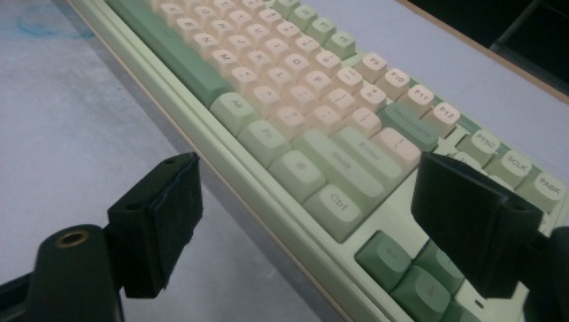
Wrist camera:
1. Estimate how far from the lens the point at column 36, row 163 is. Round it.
13 centimetres.
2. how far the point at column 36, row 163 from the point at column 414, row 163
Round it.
18 centimetres.
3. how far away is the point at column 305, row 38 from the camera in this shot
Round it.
20 centimetres.
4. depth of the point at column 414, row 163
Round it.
15 centimetres.
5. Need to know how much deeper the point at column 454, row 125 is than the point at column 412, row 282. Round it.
7 centimetres.
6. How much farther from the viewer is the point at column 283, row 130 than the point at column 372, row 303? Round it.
4 centimetres.
